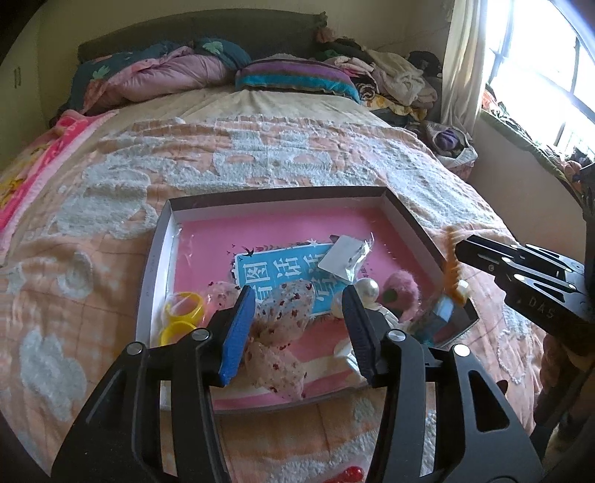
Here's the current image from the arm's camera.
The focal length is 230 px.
Between the spot at pixel (234, 71) and the spot at pixel (280, 259), the one that lies farther from the camera is the spot at pixel (234, 71).
The segment joining the spot at pixel (375, 349) and the spot at pixel (231, 334) has a length of 5.3cm.
The distance between the lens and the spot at pixel (375, 349) is 7.0cm.
A straight line from the spot at pixel (225, 80) to the spot at pixel (360, 61) would be 94.3cm long.
The spot at pixel (360, 61) is at a depth of 119.5cm.
The distance of the spot at pixel (151, 172) from the spot at pixel (234, 71) is about 92.4cm.
